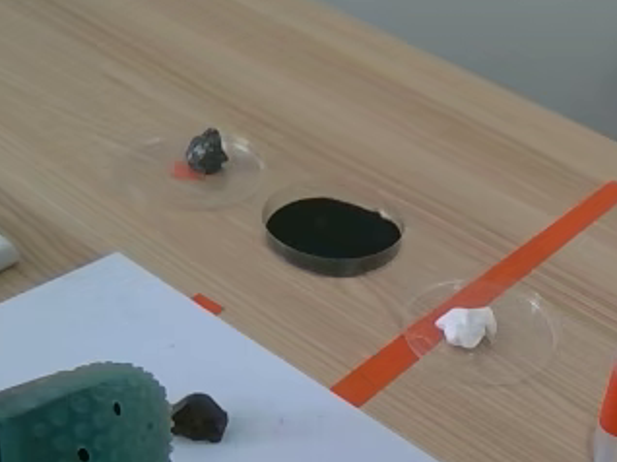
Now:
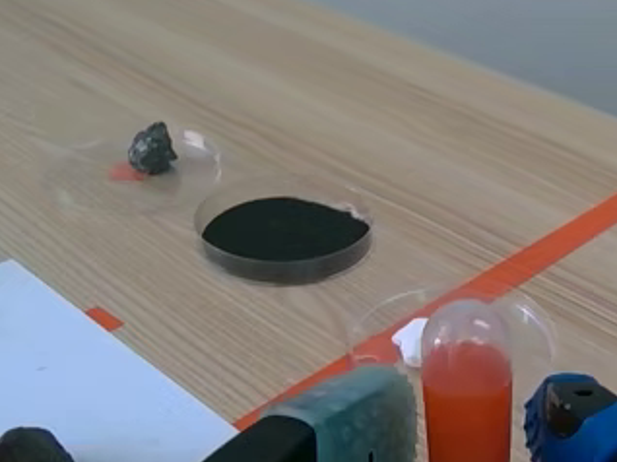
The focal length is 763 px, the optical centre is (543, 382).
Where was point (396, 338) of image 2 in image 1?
[440, 323]
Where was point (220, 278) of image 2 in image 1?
[288, 270]
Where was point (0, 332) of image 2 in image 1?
[129, 315]
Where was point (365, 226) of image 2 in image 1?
[394, 225]
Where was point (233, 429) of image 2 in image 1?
[334, 394]
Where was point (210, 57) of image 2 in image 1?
[222, 52]
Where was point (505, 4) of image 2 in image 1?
out of view
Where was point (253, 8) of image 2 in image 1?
out of view
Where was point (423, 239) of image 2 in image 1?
[441, 237]
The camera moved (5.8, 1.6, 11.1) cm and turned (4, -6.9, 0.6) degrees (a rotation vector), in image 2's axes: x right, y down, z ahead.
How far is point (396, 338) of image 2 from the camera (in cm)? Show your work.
Same point in image 1: (440, 323)
Lens distortion: small
With the camera's turn undone = (440, 323) rotated by (-4, 6.9, -0.6) degrees = (532, 377)
Parallax in x = 532 - 396 = 136 px
Pixels from centre = 532 - 543 = -11 px
Depth = (focal length * move right - pixels from centre * move ahead) / parallax = (763 * 5.8 - (-11) * 11.1) / 136 = (4425.4 - (-122.1)) / 136 = 4547.5 / 136 = 33.4 cm
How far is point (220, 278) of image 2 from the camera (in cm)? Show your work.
Same point in image 1: (288, 270)
Lens distortion: small
With the camera's turn undone = (288, 270) rotated by (-4, 6.9, -0.6) degrees = (387, 329)
Parallax in x = 387 - 220 = 167 px
Pixels from centre = 387 - 543 = -156 px
Depth = (focal length * move right - pixels from centre * move ahead) / parallax = (763 * 5.8 - (-156) * 11.1) / 167 = (4425.4 - (-1731.6)) / 167 = 6157 / 167 = 36.9 cm
